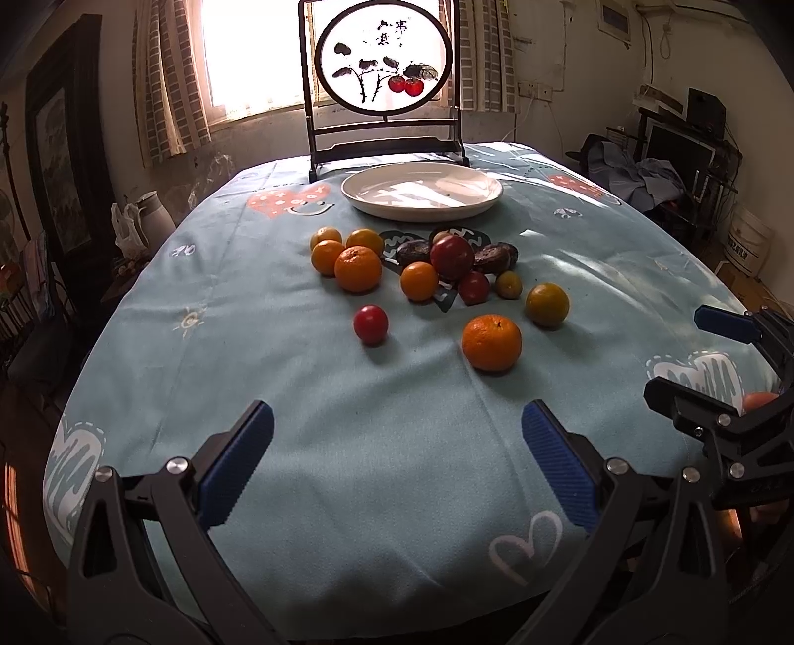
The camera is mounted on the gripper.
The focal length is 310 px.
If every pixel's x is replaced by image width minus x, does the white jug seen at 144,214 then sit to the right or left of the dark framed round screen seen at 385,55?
Right
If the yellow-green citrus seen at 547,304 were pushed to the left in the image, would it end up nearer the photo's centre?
Yes
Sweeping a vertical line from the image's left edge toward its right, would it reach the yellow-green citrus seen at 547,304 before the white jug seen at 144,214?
No
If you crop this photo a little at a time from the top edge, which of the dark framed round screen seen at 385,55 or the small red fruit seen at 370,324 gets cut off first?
The dark framed round screen
